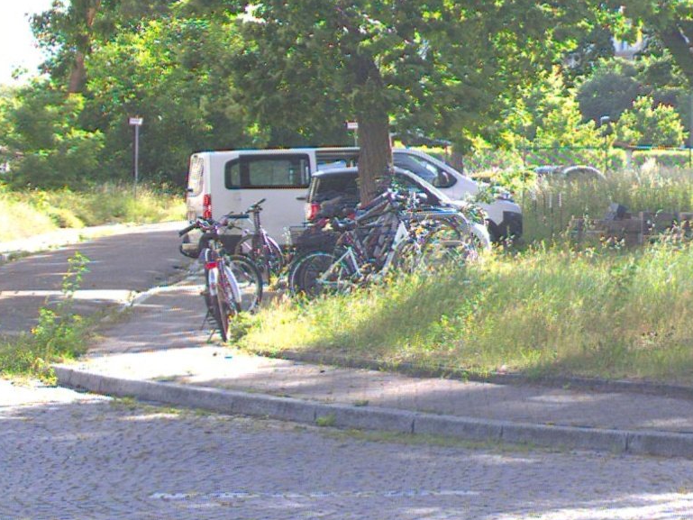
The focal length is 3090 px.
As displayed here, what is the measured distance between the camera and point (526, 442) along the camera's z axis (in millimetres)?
17450

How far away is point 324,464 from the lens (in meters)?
15.9

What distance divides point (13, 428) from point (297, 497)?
4.55m

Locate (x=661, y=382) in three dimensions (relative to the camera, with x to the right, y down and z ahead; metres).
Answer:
(1.97, 0.77, 19.33)

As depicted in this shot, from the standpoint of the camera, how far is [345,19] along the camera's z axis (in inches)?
1504

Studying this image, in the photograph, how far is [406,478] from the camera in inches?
594

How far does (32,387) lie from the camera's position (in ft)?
71.5

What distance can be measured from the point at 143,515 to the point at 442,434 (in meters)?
5.09

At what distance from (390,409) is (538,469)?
332cm

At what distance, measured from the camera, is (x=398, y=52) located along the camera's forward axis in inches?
1462

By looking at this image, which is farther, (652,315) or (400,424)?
(652,315)

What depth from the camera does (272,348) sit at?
24.5 metres

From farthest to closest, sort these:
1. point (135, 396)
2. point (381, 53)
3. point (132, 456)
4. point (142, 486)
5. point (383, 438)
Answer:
point (381, 53), point (135, 396), point (383, 438), point (132, 456), point (142, 486)

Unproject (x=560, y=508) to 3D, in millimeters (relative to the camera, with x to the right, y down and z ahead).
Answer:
(919, 1061, 13221)

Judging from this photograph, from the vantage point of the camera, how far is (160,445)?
17.0 m

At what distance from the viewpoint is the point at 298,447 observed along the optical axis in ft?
55.5

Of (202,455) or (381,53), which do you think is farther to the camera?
(381,53)

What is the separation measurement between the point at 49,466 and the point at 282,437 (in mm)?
2011

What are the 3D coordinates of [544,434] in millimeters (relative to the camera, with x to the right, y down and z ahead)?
(1142, 1001, 17783)

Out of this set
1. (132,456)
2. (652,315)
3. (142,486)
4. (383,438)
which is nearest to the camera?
(142,486)

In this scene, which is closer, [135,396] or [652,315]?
[135,396]

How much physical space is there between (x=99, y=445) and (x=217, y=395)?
3.71 m

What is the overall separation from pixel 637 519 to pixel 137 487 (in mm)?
2855
